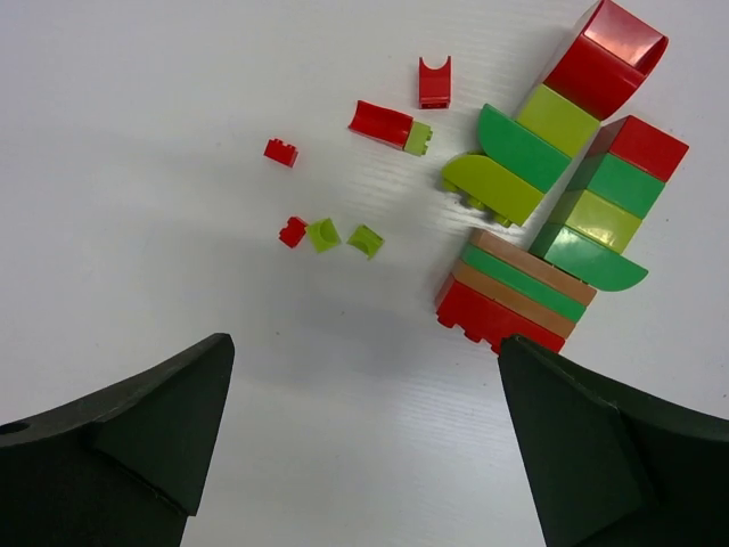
**how far left or right do the fingers have to go to be in line with the lego block @ x=594, y=262**
4.3 inches to the right

**From the wrist camera view, how far is the green lego @ x=606, y=176 from the fingertips?**
Approx. 5.7 inches

**Estimate the straight-line distance from the gripper tips to the lime brick @ x=548, y=114.**
Approx. 5.3 inches

